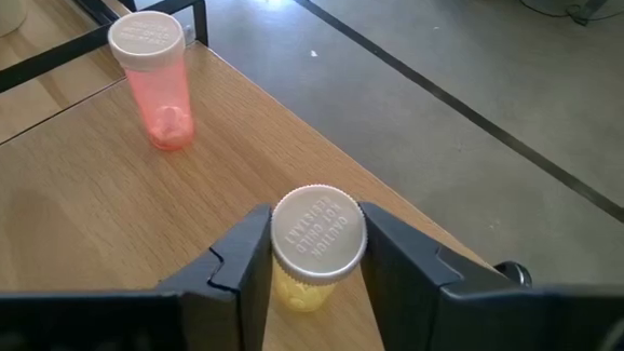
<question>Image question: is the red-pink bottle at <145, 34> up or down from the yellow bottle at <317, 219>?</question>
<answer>up</answer>
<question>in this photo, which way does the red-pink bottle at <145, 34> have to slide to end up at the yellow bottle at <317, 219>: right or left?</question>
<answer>right</answer>
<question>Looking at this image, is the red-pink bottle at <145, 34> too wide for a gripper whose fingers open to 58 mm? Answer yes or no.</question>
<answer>no</answer>
